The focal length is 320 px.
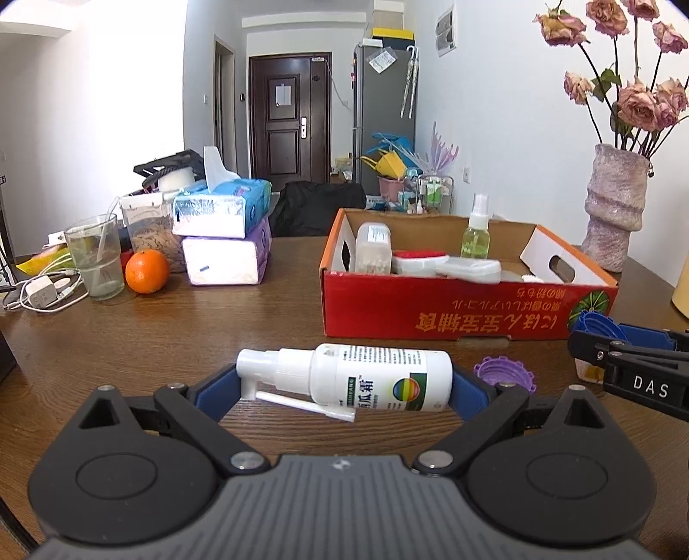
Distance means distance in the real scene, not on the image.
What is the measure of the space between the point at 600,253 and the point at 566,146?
0.63m

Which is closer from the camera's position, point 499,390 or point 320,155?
point 499,390

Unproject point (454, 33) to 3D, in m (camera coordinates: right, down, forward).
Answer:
(0.712, -1.628, 1.496)

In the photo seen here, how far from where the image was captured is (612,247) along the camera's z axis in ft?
1.48

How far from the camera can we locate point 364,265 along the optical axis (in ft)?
1.19

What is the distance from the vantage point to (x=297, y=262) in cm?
46.6

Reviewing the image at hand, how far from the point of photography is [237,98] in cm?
344.1

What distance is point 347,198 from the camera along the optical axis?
5.287 feet

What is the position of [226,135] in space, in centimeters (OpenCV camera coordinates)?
(-140.7, -183.7, 340.0)

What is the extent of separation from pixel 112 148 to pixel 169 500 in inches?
120.49

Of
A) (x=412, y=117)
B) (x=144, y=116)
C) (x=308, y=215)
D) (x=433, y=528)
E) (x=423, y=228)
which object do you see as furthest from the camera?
(x=412, y=117)

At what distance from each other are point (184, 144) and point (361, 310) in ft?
8.41

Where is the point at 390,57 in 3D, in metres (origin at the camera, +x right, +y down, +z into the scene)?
(0.423, -2.047, 2.325)

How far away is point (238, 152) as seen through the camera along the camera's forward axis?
145.37 inches

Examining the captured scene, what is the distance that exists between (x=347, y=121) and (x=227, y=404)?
180.70 inches

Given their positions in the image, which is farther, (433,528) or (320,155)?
(320,155)

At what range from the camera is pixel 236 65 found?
10.570 feet

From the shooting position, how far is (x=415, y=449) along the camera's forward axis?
192 mm

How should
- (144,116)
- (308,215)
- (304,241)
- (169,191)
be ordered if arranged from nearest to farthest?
(169,191)
(304,241)
(308,215)
(144,116)

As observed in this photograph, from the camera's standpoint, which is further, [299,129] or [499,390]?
[299,129]

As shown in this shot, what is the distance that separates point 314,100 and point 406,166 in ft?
7.96

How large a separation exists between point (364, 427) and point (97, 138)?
3.13 meters

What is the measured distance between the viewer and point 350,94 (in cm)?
386.0
